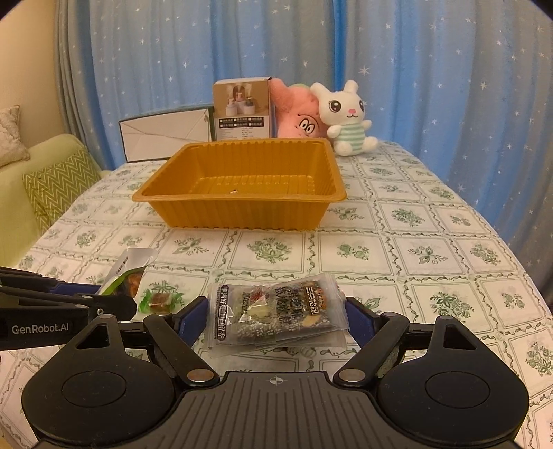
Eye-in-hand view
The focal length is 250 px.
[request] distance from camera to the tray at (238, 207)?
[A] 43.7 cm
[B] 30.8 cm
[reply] [B] 30.8 cm
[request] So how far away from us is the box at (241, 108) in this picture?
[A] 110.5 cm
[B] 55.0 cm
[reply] [B] 55.0 cm
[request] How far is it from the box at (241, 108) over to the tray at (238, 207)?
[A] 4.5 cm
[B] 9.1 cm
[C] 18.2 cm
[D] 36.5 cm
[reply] [D] 36.5 cm
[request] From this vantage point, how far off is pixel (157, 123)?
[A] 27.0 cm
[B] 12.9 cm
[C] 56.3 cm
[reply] [C] 56.3 cm
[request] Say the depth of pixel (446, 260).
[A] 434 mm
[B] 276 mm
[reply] [B] 276 mm
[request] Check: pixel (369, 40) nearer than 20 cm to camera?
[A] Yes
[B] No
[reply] [B] No
